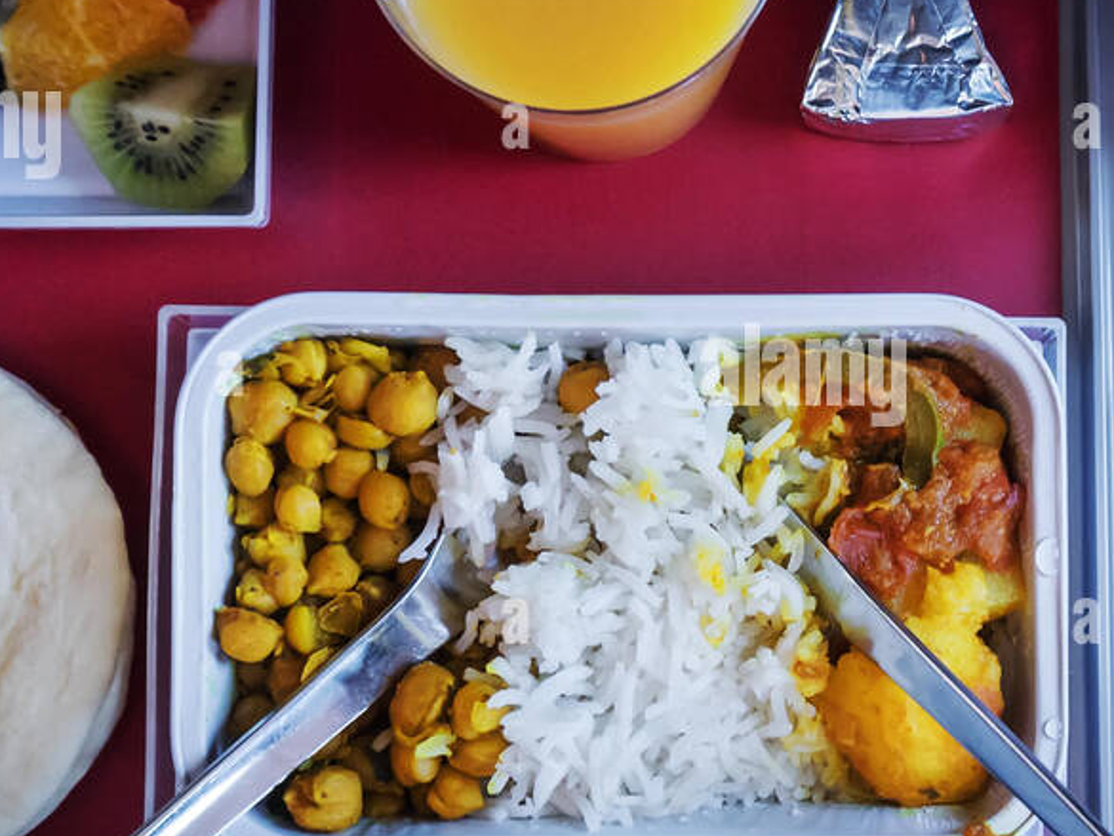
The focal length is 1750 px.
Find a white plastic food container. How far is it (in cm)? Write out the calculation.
Position in the image: (680, 835)
Opposite edges: (176, 574), (1067, 597)
Size in the image = √((1067 - 176)² + (597 - 574)²) = 891 px
Physical size ≈ 16.2 cm
Depth = focal length × physical size / size in the image = 1750 × 16.2 / 891 = 31.8 cm
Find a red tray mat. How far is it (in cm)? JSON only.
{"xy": [457, 227], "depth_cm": 35.4}
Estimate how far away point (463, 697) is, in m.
0.33
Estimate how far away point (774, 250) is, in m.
0.35
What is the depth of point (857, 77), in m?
0.34
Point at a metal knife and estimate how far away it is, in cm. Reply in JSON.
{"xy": [1050, 800], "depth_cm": 30.3}
